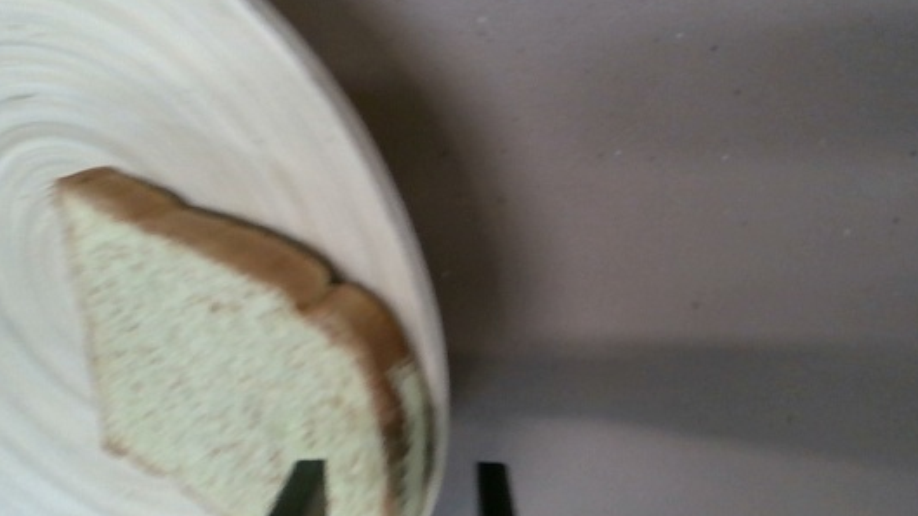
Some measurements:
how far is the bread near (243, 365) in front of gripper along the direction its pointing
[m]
0.042 m in the pointing direction.
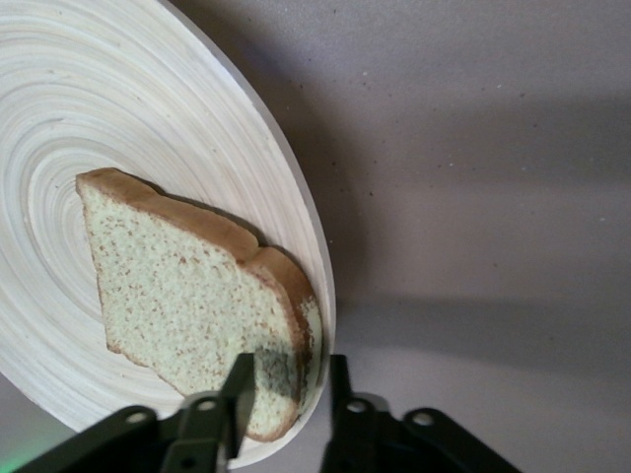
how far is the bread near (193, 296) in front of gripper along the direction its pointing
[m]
0.014 m in the pointing direction.
